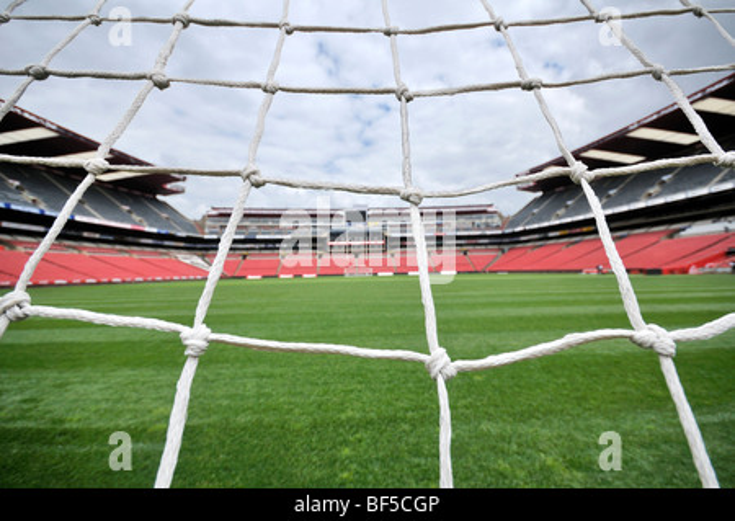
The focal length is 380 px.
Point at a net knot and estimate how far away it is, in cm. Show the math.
Location: (655, 340)
Opposite edges: (636, 332), (675, 348)
Apparent size = sqrt((675 - 636)**2 + (348 - 332)**2) = 42 px
Actual size ~ 1.8 cm
Depth = focal length * actual size / apparent size = 380 * 1.8 / 42 = 16.3 cm
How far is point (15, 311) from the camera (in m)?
0.170
